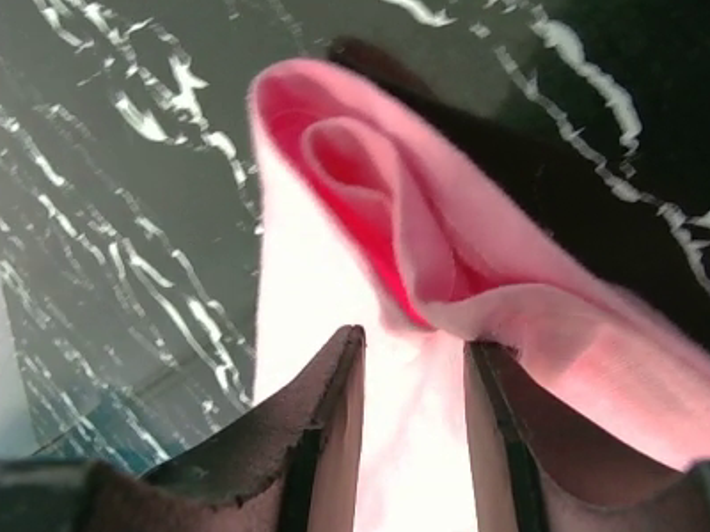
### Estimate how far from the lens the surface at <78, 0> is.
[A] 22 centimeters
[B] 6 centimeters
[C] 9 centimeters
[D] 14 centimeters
[A] 22 centimeters

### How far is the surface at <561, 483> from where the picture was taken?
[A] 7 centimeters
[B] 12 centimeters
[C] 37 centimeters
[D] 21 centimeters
[A] 7 centimeters

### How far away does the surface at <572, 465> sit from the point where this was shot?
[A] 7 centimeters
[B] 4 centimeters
[A] 7 centimeters

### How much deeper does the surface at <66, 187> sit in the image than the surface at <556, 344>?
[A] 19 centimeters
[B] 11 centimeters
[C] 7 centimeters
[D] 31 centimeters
[A] 19 centimeters

